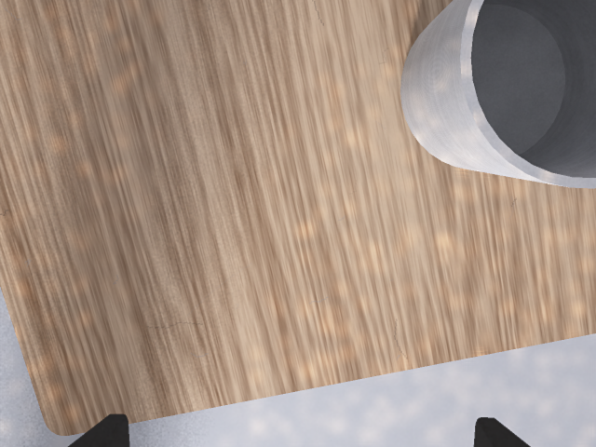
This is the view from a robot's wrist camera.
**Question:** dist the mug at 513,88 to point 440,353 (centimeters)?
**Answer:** 13.1 centimetres

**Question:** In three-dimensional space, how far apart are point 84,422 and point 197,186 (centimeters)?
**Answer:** 13.9 centimetres

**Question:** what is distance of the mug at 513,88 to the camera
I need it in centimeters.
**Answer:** 22.2 centimetres

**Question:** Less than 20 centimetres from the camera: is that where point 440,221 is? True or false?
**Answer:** False

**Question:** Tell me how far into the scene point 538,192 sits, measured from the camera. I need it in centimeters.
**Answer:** 23.4 centimetres

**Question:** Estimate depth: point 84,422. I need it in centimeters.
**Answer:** 25.9 centimetres

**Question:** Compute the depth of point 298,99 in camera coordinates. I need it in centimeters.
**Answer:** 23.0 centimetres

